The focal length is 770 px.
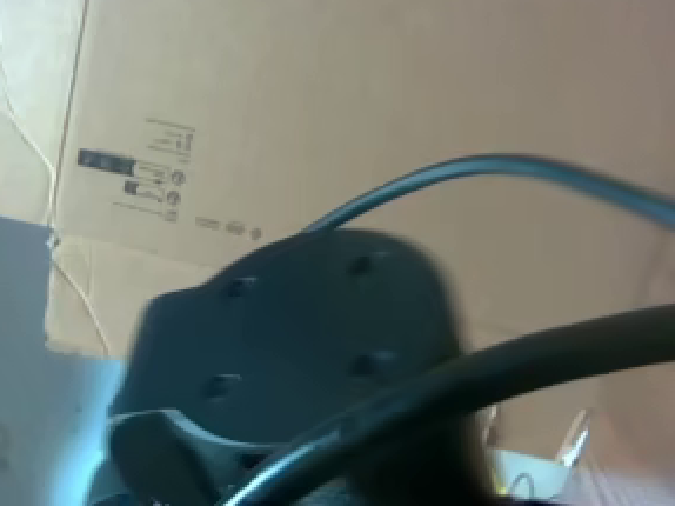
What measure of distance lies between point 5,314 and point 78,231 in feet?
9.909

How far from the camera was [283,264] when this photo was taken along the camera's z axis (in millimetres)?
170

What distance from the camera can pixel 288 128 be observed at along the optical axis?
0.866 meters

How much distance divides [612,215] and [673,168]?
77 millimetres

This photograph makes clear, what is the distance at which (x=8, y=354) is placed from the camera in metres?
3.617

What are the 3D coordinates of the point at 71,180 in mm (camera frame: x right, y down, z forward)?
(-309, -86, 860)

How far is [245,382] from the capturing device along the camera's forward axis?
0.483ft

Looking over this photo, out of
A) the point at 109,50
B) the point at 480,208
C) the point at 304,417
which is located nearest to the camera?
the point at 304,417

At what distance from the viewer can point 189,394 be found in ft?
0.487

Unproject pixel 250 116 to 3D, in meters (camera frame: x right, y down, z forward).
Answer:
(-0.099, -0.152, 0.860)

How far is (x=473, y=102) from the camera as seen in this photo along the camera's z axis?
879 millimetres

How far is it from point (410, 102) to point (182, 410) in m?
0.759

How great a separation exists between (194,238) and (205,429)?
0.759m

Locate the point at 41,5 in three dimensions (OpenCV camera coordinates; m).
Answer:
(-0.328, -0.276, 0.820)

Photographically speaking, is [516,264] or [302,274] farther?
[516,264]

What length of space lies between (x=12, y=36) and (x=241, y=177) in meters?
0.303

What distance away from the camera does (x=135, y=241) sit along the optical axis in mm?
880

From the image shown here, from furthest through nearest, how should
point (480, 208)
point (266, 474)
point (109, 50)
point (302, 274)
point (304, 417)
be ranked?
point (480, 208), point (109, 50), point (302, 274), point (304, 417), point (266, 474)

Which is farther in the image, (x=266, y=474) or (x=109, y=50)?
(x=109, y=50)

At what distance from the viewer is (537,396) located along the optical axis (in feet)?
3.182

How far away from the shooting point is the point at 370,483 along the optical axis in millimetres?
126

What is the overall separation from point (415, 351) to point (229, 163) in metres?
0.749
